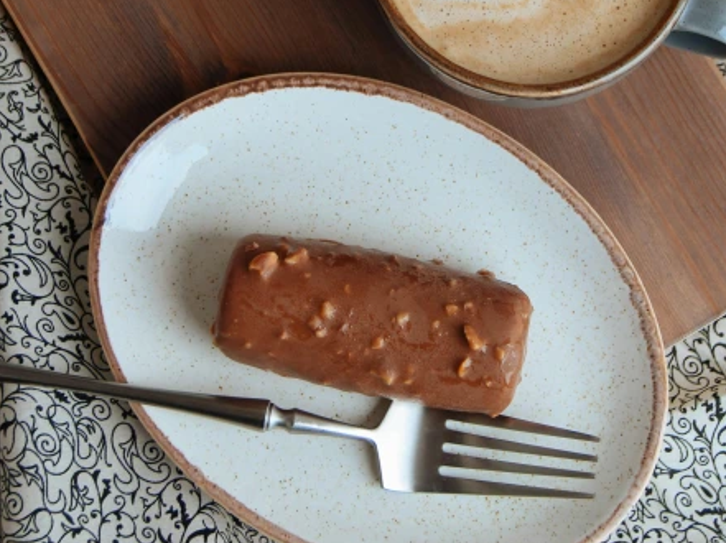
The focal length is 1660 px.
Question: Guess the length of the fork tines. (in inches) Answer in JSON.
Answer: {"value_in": 1.9}

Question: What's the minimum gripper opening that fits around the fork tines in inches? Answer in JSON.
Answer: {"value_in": 0.9}

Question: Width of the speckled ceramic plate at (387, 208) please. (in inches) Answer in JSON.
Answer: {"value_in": 5.6}

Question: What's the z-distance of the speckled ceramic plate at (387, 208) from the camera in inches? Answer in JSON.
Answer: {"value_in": 20.5}

